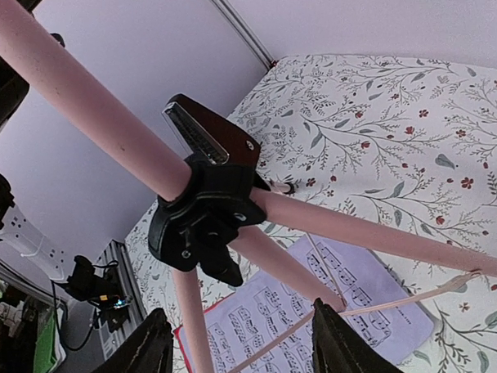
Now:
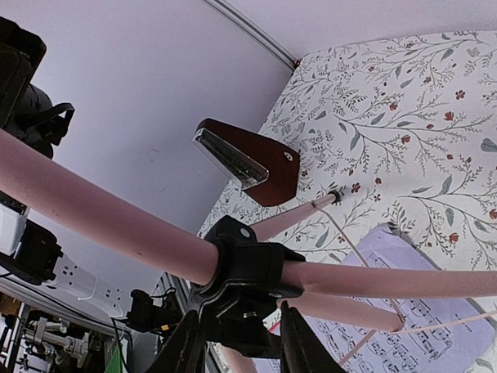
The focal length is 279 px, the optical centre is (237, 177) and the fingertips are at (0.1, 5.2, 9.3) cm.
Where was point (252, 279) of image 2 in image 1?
[224, 191]
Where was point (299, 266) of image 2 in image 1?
[265, 194]
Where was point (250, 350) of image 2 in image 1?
[209, 267]
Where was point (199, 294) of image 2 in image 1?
[166, 210]
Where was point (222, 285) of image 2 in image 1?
[192, 199]
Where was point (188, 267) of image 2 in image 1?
[162, 175]
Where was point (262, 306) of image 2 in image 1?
[225, 228]
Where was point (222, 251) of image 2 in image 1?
[195, 170]
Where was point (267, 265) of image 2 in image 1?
[239, 181]
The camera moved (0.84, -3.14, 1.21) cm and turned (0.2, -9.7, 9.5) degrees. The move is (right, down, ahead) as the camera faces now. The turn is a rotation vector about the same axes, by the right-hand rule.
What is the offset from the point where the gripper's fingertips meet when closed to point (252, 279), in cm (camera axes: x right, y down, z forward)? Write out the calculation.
Same point in image 1: (224, 191)
Lens distortion: small
With the camera's turn undone = (224, 191) rotated by (-0.2, 9.7, -9.5) degrees = (274, 190)
Parallax in y = 190 - 279 = -89 px
Pixels from centre = 190 - 177 = 13 px
Depth = (focal length × move down - pixels from centre × move ahead) / parallax = (279 × (-3.14) - 13 × 1.21) / (-89) = (-876.06 - 15.73) / (-89) = -891.79 / (-89) = 10.0 cm
Right of the camera ≈ 0.6 cm
Down from the camera ≈ 3.8 cm
Offset = (right, down, depth) - fingertips = (0.6, 3.8, 10.0) - (0.1, 5.2, 9.3) = (0.5, -1.4, 0.7) cm
Between the fingers? maybe
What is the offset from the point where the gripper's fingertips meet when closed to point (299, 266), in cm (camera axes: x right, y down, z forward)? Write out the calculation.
Same point in image 1: (265, 194)
Lens distortion: small
With the camera's turn undone = (265, 194) rotated by (-0.2, 9.7, -9.5) degrees = (316, 187)
Parallax in y = 187 - 266 = -79 px
Pixels from centre = 187 - 177 = 10 px
Depth = (focal length × move down - pixels from centre × move ahead) / parallax = (279 × (-3.14) - 10 × 1.21) / (-79) = (-876.06 - 12.1) / (-79) = -888.16 / (-79) = 11.2 cm
Right of the camera ≈ 2.6 cm
Down from the camera ≈ 3.7 cm
Offset = (right, down, depth) - fingertips = (2.6, 3.7, 11.2) - (0.1, 5.2, 9.3) = (2.5, -1.5, 1.9) cm
Between the fingers? no
